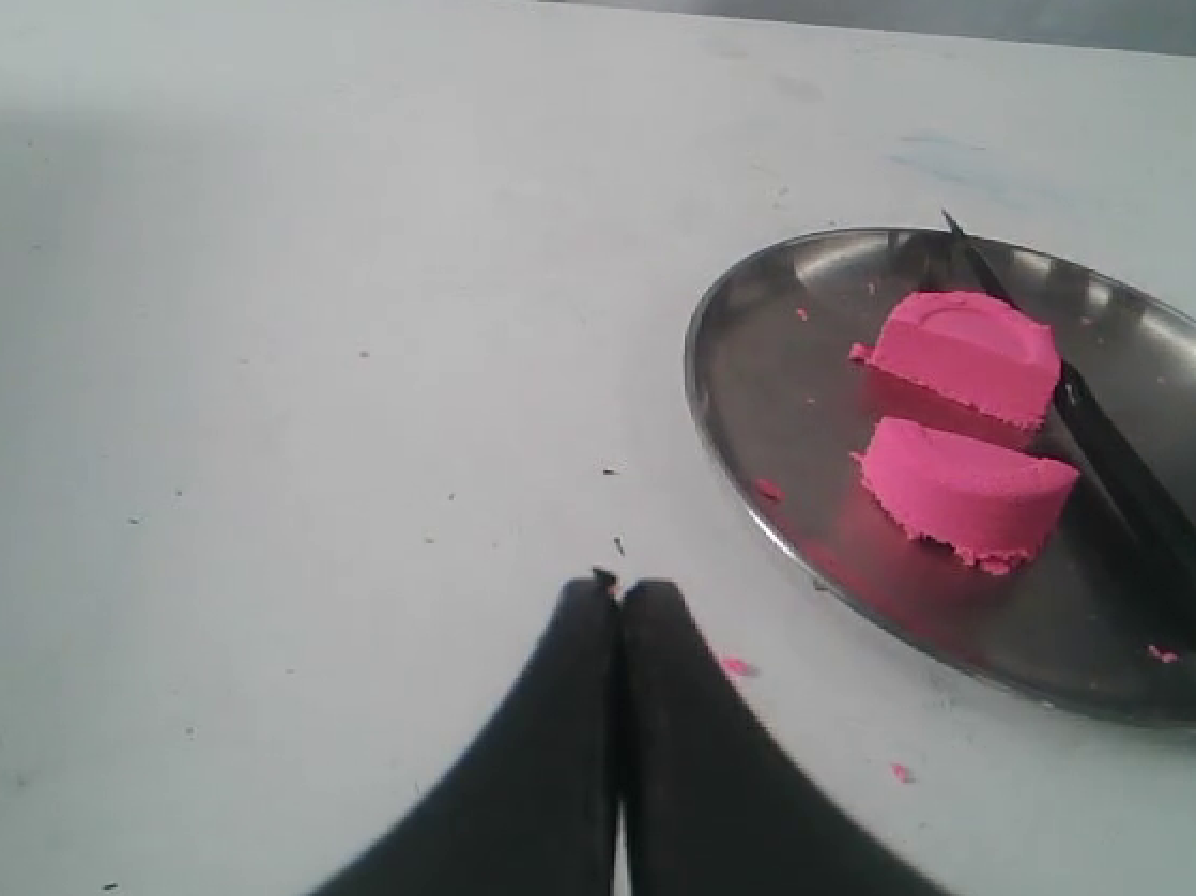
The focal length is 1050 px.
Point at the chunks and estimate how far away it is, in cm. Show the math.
Pixel: (966, 356)
Edge pixels: (891, 314), (1055, 386)
Size in pixels = sqrt((1055 - 891)^2 + (386 - 314)^2) = 179 px
Actual size ≈ 6.6 cm
Distance from the camera = focal length * actual size / size in pixels = 1050 * 6.6 / 179 = 38.7 cm
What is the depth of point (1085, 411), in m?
0.401
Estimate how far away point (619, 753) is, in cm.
9.2
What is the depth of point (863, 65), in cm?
71.0
